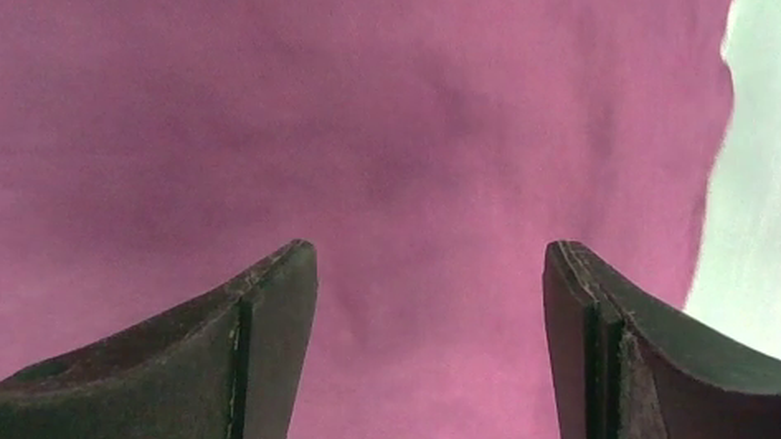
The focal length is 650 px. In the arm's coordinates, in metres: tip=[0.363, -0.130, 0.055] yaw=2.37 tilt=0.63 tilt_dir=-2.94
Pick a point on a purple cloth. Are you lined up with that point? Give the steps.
Purple cloth: at (398, 22)
Going straight down, the gripper lands at: (372, 184)
Offset right in the image ≈ 0.008 m
Offset up in the image ≈ 0.046 m
Image right, in the arm's axes = (cos(yaw), sin(yaw)) = (cos(2.37), sin(2.37)) = (-0.717, 0.697)
Image up, in the arm's axes = (-sin(yaw), cos(yaw)) = (-0.697, -0.717)
Move = offset right * image right + offset up * image up = 0.008 * (-0.717, 0.697) + 0.046 * (-0.697, -0.717) = (-0.038, -0.027) m
Goal = tip + move = (0.363, -0.130) + (-0.038, -0.027) = (0.325, -0.157) m
Distance to move = sqrt((-0.038)^2 + (-0.027)^2) = 0.047 m
Lined up (within 0.02 m)? 0.047 >= 0.02, so no
